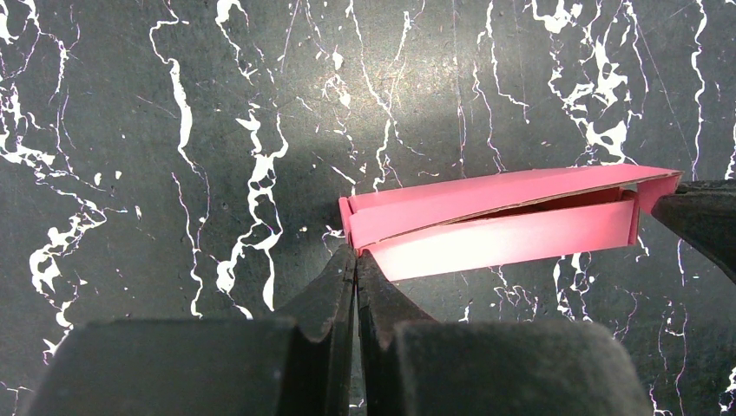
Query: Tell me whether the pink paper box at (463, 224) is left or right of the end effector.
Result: Right, I think.
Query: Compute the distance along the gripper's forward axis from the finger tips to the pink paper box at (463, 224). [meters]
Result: About 0.010 m, forward only.
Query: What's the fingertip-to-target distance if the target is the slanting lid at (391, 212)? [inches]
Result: 0.9 in in a straight line.
